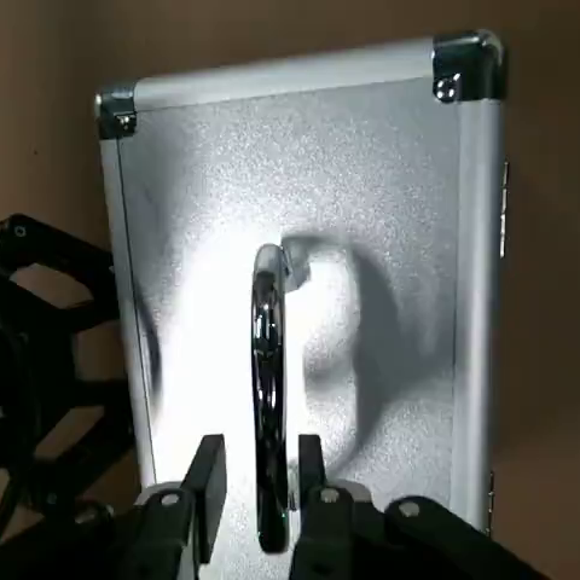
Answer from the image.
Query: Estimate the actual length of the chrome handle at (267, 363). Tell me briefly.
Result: 9.6 centimetres end to end.
